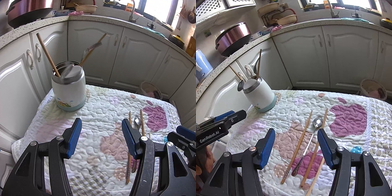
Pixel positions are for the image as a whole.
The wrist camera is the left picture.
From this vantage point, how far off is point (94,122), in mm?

approximately 274 mm

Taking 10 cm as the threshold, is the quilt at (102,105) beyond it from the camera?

yes

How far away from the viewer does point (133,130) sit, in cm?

approximately 9.2 cm

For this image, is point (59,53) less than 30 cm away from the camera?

no

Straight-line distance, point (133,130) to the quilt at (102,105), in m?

approximately 0.225 m

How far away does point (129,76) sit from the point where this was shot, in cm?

approximately 91.4 cm

